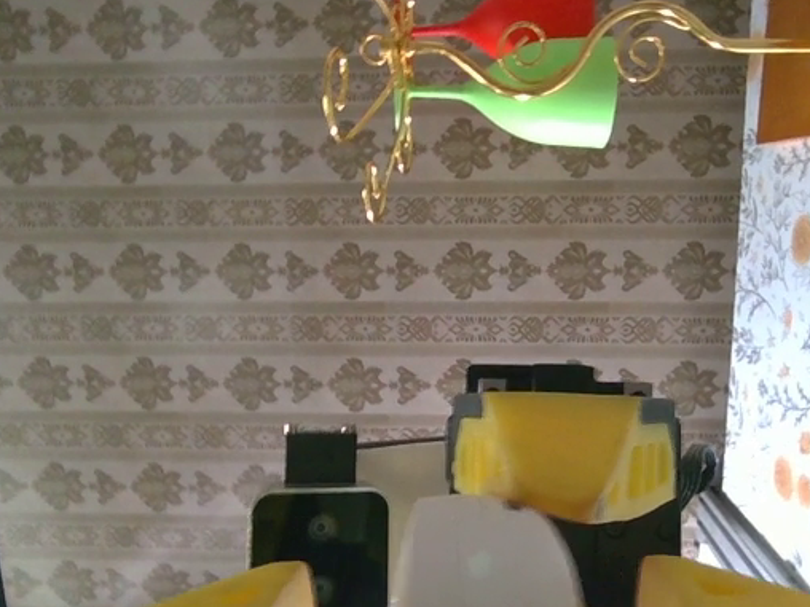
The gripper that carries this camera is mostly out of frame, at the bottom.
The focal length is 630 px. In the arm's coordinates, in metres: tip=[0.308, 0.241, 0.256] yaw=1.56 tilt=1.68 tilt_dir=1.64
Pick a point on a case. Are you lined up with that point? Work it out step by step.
Case: at (488, 606)
Going straight down, the gripper lands: right of the image
Error right in the image ≈ -0.007 m
Error up in the image ≈ -0.005 m
Image right, in the arm's axes = (cos(yaw), sin(yaw)) = (cos(1.56), sin(1.56)) = (0.011, 1.000)
Image up, in the arm's axes = (-sin(yaw), cos(yaw)) = (-1.000, 0.011)
Move = error right × image right + error up × image up = -0.007 × (0.011, 1.000) + (-0.005) × (-1.000, 0.011) = (0.005, -0.007) m
Goal = tip + move = (0.308, 0.241) + (0.005, -0.007) = (0.313, 0.234) m
Length of the move = √(0.005² + (-0.007)²) = 0.009 m
Lined up (within 0.02 m)? 0.009 < 0.02, so yes
